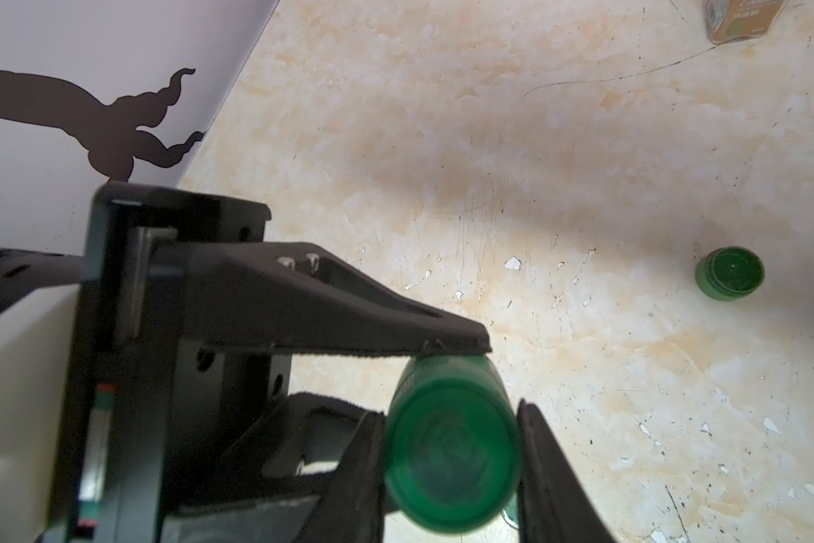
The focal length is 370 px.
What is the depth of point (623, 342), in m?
0.288
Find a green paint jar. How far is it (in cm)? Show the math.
Location: (452, 433)
Edge pixels: (385, 444), (520, 444)
Span in the image = 520 − 385 = 135 px
Physical span ≈ 3.0 cm
Depth = focal length × physical span / span in the image = 370 × 3.0 / 135 = 8.2 cm
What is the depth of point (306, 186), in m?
0.425
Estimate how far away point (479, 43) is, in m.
0.405
